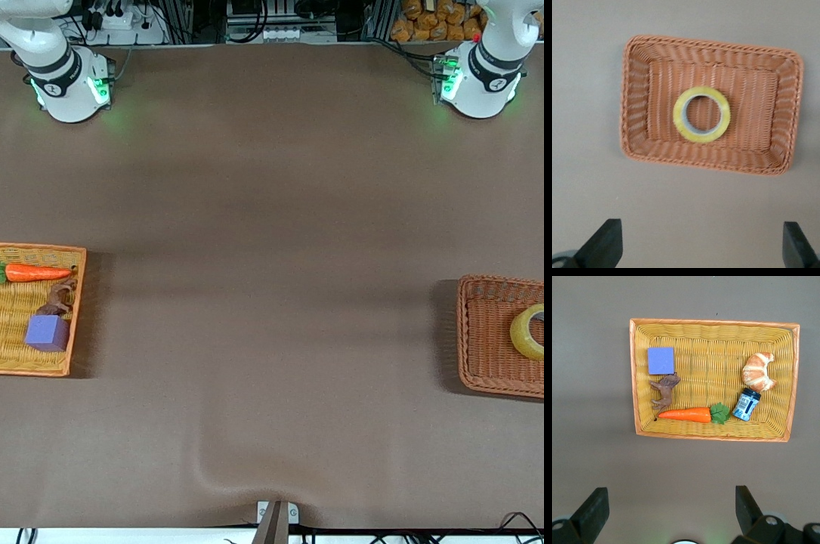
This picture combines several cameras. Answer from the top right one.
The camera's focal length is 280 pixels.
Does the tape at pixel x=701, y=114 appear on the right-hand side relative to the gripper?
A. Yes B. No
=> B
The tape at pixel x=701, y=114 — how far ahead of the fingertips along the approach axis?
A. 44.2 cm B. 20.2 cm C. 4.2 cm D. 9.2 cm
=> A
